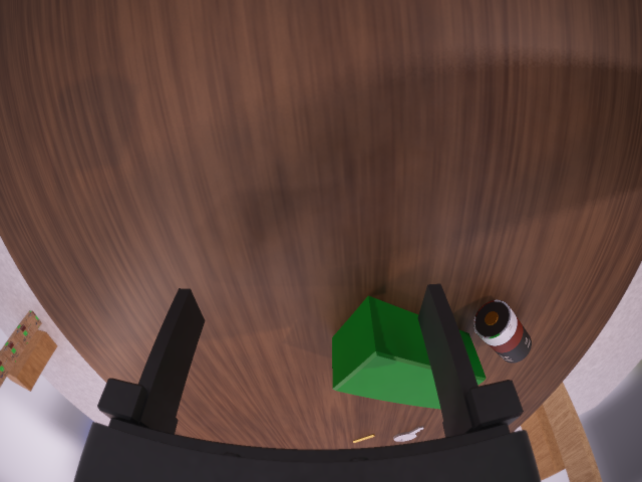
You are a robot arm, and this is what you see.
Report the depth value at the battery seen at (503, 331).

139mm

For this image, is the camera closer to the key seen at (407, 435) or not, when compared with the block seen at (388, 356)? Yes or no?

no

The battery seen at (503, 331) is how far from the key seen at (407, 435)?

223mm

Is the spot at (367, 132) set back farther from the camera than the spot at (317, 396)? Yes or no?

no

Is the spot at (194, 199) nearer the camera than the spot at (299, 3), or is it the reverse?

the spot at (299, 3)

